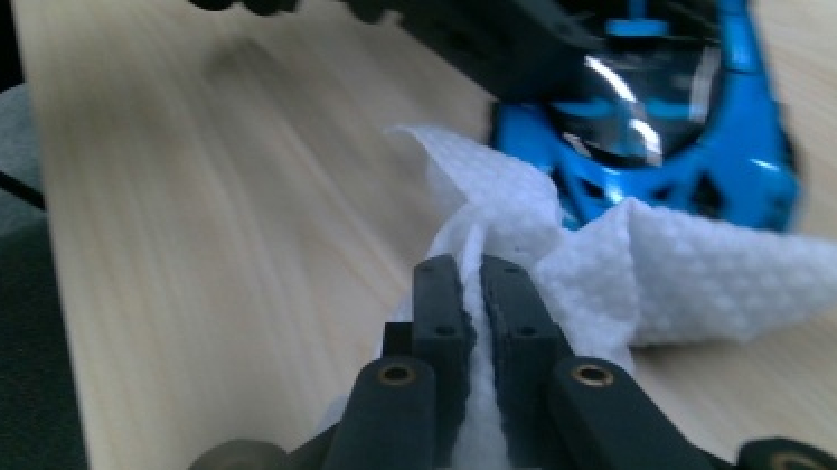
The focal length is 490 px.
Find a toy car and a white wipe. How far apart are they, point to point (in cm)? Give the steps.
Toy car: at (656, 130), depth ~ 11.0 cm
White wipe: at (663, 276), depth ~ 8.3 cm
Gap across the image ~ 3.5 cm
Depth gap = 11.0 - 8.3 = 2.7 cm
Straight-line distance = sqrt(gap across the image**2 + depth gap**2) = sqrt(3.5**2 + 2.7**2) = 4.4 cm
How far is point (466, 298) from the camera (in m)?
0.089
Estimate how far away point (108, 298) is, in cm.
14.3
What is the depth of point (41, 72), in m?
0.214
